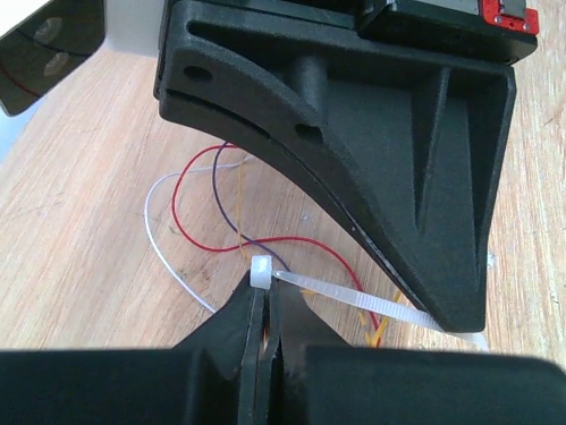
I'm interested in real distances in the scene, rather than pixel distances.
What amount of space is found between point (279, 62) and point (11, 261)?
38.0cm

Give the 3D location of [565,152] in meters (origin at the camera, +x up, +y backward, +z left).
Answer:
(0.031, -0.239, -0.148)

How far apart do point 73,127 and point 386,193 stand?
47.0cm

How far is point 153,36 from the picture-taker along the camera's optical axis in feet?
0.40

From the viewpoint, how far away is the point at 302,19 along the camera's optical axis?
0.360 ft

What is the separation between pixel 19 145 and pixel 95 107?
0.378 ft

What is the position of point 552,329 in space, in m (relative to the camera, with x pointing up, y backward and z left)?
(-0.050, -0.190, -0.115)

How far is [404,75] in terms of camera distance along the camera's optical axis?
125 millimetres

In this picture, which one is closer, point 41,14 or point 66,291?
point 41,14

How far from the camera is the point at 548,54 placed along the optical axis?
283 millimetres

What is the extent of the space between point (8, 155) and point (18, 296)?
249mm

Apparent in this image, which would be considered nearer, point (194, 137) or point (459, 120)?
point (459, 120)

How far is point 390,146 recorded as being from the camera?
0.13 meters

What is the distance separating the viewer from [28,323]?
13.05 inches

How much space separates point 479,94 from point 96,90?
50.3 cm

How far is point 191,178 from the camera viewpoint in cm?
35.8

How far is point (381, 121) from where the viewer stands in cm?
12.9

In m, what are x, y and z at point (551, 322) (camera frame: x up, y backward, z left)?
(-0.048, -0.192, -0.116)

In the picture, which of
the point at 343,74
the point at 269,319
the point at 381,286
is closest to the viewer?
the point at 269,319

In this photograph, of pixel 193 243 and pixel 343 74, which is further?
pixel 193 243

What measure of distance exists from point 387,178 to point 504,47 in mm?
47

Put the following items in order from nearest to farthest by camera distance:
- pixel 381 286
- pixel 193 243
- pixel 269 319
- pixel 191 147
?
pixel 269 319 → pixel 381 286 → pixel 193 243 → pixel 191 147

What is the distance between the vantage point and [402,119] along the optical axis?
0.432 feet
